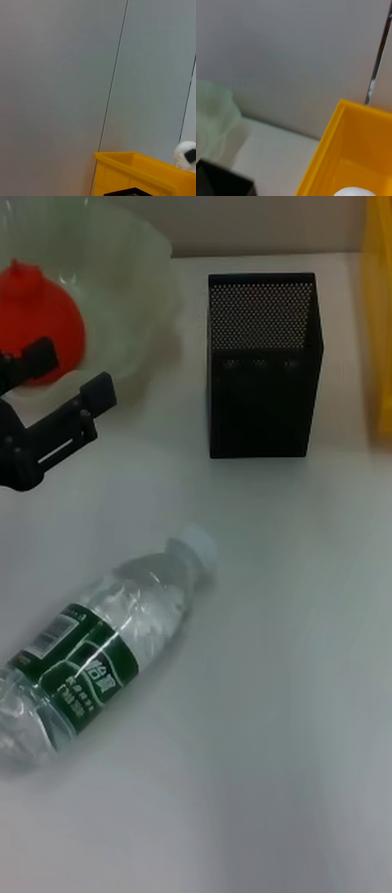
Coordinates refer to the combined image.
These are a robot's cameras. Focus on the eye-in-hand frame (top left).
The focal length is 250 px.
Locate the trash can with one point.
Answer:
[154,176]

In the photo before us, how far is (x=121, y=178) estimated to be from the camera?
45.6cm

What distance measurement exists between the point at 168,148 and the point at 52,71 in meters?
0.503

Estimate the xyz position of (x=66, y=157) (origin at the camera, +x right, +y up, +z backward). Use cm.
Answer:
(-6.0, -11.2, -47.4)

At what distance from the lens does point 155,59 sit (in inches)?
26.03

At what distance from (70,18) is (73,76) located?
10.2cm

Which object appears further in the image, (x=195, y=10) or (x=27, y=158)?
(x=195, y=10)

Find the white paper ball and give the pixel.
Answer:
(181, 154)

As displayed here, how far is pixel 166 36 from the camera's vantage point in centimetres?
68.7

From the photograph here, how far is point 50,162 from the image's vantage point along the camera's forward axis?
450 mm

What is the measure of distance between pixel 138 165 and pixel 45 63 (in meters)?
0.323

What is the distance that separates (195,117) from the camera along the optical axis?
2.659 feet

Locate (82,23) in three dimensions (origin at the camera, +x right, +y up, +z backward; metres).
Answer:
(-0.028, 0.138, -0.464)

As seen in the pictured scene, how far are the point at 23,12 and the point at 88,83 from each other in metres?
0.177

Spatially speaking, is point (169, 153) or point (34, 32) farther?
point (169, 153)

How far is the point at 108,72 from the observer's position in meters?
0.533

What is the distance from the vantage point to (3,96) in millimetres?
373

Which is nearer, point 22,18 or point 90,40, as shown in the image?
point 22,18

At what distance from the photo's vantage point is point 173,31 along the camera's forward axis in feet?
2.330
